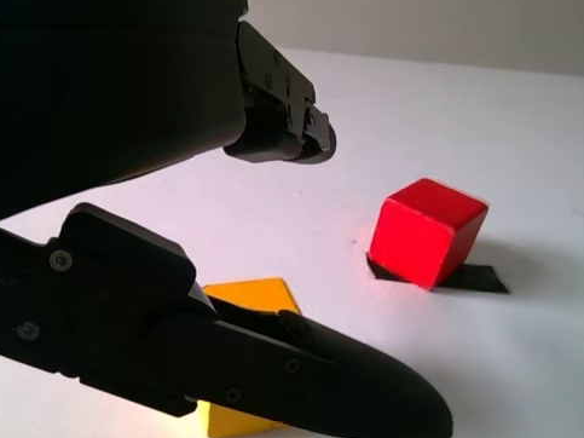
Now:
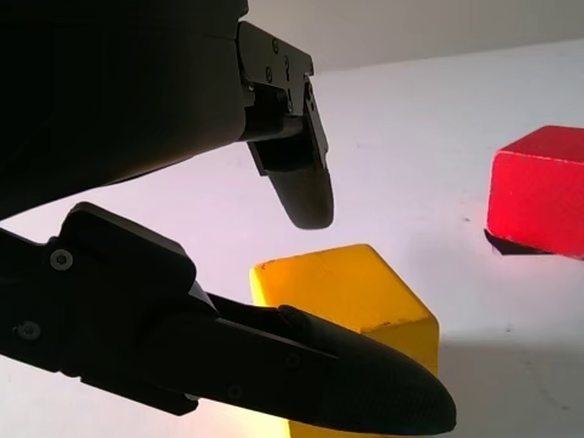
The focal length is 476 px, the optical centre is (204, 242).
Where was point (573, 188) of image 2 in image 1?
[433, 239]
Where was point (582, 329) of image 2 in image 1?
[417, 349]
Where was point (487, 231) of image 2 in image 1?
[368, 255]
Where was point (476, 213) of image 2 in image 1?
[362, 235]
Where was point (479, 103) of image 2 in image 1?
[383, 120]
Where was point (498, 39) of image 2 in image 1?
[409, 52]
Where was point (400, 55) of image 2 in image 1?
[325, 47]
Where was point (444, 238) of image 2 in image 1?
[336, 257]
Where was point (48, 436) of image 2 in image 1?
[2, 411]
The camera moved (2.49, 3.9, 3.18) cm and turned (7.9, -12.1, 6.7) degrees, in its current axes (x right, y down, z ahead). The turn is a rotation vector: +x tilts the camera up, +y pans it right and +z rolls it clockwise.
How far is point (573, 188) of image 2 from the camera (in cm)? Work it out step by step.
Same point in image 1: (433, 239)
Lens distortion: small
Corrected for the turn = (433, 239) rotated by (-7.9, 12.1, -6.7) degrees = (576, 272)
Parallax in y = 272 - 188 = 84 px
Pixels from centre = 272 - 242 = 30 px
Depth = (focal length * move down - pixels from centre * move ahead) / parallax = (476 * 3.9 - 30 * 3.18) / 84 = (1856.4 - 95.4) / 84 = 1761 / 84 = 21.0 cm
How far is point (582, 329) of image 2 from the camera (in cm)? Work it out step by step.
Same point in image 1: (417, 349)
Lens distortion: small
Corrected for the turn = (417, 349) rotated by (-7.9, 12.1, -6.7) degrees = (583, 404)
Parallax in y = 404 - 329 = 75 px
Pixels from centre = 404 - 242 = 162 px
Depth = (focal length * move down - pixels from centre * move ahead) / parallax = (476 * 3.9 - 162 * 3.18) / 75 = (1856.4 - 515.16) / 75 = 1341.24 / 75 = 17.9 cm
